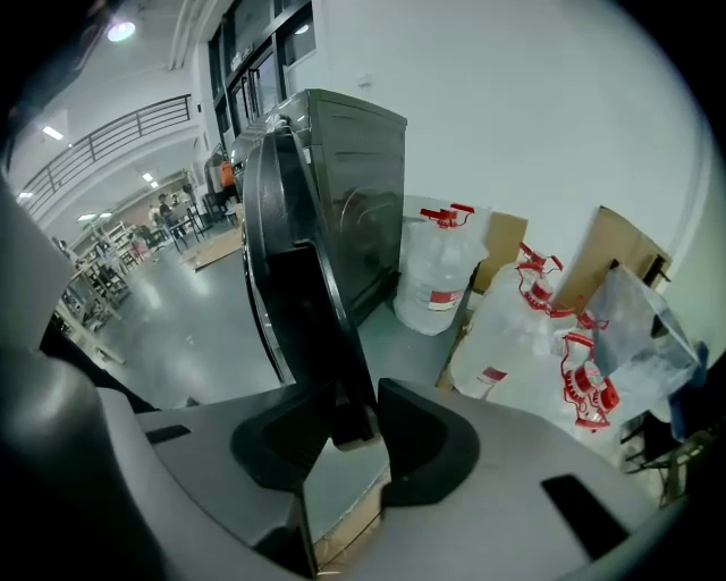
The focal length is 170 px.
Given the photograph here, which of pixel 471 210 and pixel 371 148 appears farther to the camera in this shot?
pixel 471 210

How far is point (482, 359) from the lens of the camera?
0.472 meters

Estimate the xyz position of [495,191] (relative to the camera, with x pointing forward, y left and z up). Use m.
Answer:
(0.637, -0.649, 0.498)

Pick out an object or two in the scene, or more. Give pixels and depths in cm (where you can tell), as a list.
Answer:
- door (288, 262)
- washing machine (356, 183): 41.8 cm

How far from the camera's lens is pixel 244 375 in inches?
24.23

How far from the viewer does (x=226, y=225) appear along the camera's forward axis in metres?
2.806

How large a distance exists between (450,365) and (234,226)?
3426 mm

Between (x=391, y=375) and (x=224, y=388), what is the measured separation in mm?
709

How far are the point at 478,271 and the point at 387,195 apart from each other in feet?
2.338

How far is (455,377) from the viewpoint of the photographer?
59.3 cm

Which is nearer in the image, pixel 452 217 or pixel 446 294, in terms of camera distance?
pixel 452 217

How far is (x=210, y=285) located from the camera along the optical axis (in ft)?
3.741

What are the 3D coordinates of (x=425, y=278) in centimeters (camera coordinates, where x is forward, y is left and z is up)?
(58.4, -22.7, 5.3)

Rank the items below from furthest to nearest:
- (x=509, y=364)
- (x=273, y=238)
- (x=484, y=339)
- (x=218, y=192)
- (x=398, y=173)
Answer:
(x=218, y=192) > (x=398, y=173) > (x=484, y=339) > (x=509, y=364) > (x=273, y=238)

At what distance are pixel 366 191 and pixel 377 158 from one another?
11.3 cm

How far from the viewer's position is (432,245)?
0.531 m

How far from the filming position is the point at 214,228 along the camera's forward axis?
9.442 ft

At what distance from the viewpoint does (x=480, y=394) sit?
0.462 metres
